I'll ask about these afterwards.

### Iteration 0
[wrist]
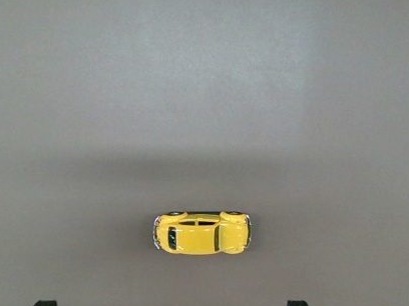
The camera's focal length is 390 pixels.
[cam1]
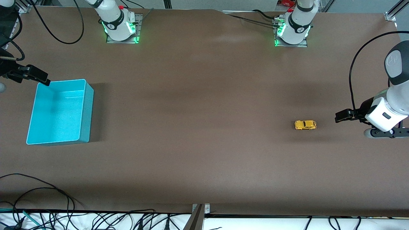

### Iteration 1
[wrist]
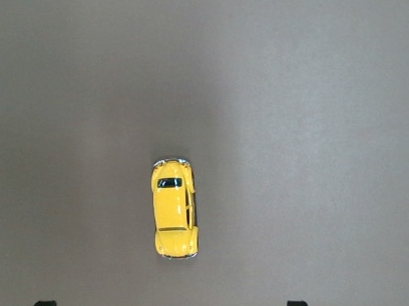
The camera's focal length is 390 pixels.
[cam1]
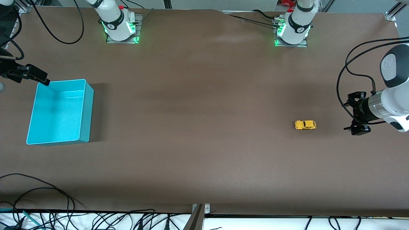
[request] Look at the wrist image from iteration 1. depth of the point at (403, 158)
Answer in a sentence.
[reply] The distance from the camera to the point at (403, 158) comes out to 41.4 cm.
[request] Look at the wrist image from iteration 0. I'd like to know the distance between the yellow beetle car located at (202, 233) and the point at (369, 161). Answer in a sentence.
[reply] The Euclidean distance from the yellow beetle car located at (202, 233) to the point at (369, 161) measures 21.2 cm.
